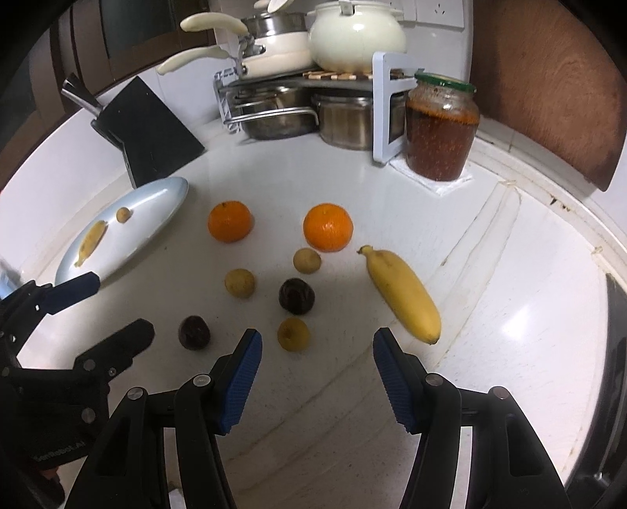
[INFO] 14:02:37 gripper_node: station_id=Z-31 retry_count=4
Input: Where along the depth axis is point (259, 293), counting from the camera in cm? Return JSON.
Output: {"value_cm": 21}
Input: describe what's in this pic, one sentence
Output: A black gripper with blue-tipped fingers is over a white kitchen counter with oranges, a banana and small round fruits on it, with a plate, pots and a jar of reddish-brown contents further back.
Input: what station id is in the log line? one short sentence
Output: The station id is Z-31.
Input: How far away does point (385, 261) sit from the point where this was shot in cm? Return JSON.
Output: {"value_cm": 19}
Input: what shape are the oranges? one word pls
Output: Round
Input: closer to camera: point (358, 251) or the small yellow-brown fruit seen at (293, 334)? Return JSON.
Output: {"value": "small yellow-brown fruit seen at (293, 334)"}
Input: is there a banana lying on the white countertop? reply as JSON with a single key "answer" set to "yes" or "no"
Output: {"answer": "yes"}
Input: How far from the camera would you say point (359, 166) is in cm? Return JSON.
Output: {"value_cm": 33}
